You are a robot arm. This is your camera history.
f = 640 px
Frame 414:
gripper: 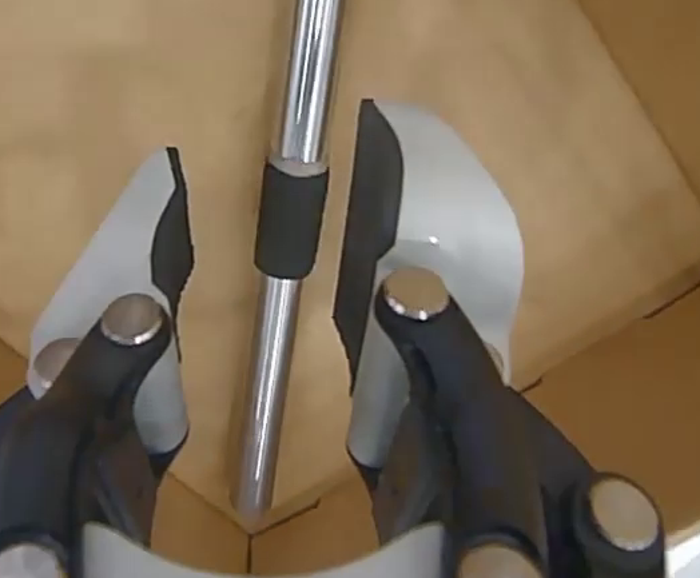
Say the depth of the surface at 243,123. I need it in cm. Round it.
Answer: 17 centimeters
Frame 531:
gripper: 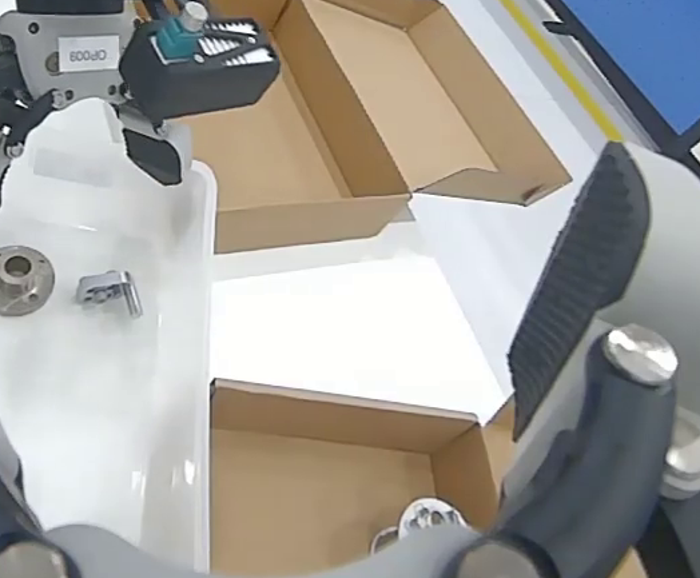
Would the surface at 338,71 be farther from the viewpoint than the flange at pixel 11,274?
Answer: yes
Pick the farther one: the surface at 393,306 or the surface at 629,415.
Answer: the surface at 393,306
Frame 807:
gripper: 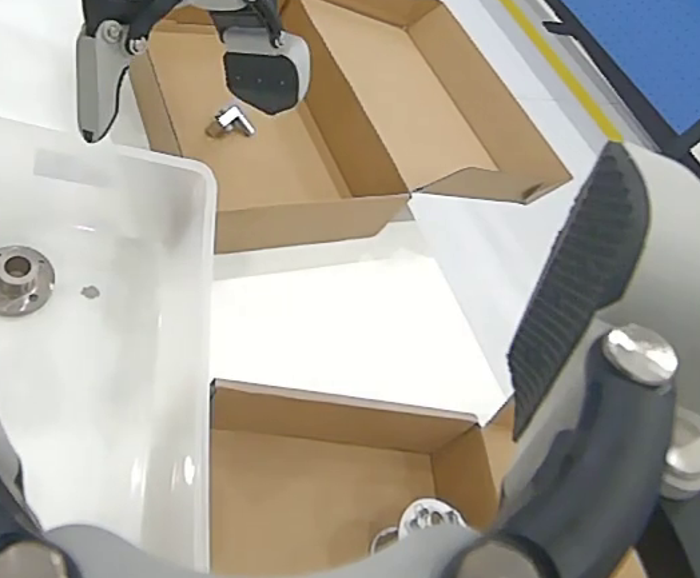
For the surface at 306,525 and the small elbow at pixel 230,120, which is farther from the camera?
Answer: the small elbow at pixel 230,120
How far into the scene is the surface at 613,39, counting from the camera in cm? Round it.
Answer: 187 centimeters
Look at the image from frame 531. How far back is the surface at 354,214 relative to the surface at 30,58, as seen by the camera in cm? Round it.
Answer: 29 centimeters
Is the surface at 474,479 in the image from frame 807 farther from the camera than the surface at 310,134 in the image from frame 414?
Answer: yes
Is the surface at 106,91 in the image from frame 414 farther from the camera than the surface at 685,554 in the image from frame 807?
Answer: yes
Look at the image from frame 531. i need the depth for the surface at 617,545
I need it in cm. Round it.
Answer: 7 centimeters
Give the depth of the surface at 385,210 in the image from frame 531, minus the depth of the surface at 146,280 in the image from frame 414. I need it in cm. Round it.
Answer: 50 centimeters
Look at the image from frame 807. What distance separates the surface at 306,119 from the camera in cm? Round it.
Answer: 66 centimeters
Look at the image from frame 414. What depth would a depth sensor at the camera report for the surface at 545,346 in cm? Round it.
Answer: 22 centimeters
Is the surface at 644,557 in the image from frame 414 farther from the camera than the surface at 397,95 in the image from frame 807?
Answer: no
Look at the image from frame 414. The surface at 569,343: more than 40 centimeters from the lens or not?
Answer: no
